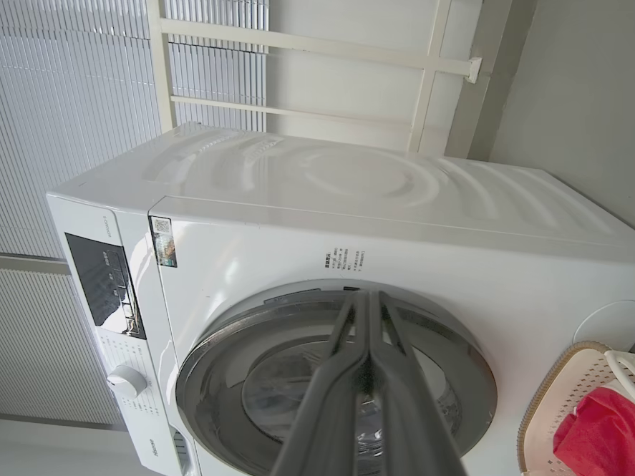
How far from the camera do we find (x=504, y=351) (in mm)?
475

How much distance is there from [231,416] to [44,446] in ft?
7.780

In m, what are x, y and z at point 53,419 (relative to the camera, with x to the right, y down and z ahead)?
(-1.701, 1.165, 2.304)

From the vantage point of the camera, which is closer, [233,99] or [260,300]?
[260,300]

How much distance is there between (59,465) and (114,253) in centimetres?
233.1

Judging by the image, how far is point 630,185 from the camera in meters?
0.553

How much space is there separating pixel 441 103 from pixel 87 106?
1.336m

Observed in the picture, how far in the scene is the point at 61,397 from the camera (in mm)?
2207

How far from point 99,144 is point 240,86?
2.094 feet

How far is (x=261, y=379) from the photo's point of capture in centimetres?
53.2

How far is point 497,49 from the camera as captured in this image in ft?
3.363

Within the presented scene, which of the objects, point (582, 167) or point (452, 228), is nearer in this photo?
point (452, 228)

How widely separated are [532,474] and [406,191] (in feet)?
1.679

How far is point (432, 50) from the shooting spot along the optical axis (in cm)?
116.7

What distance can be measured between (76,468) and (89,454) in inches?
3.67

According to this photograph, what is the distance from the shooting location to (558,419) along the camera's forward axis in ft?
1.655

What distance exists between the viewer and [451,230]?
1.455ft

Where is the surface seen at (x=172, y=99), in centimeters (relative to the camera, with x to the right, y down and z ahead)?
(-49.4, -46.9, 131.6)

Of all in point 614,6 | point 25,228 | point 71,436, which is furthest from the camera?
point 71,436

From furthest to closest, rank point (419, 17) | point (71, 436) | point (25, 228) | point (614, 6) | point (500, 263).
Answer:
point (71, 436) > point (25, 228) > point (419, 17) > point (614, 6) > point (500, 263)

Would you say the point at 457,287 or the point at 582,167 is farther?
the point at 582,167

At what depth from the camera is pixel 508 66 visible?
3.378ft

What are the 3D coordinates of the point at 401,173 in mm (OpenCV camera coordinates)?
(152, -118, 651)
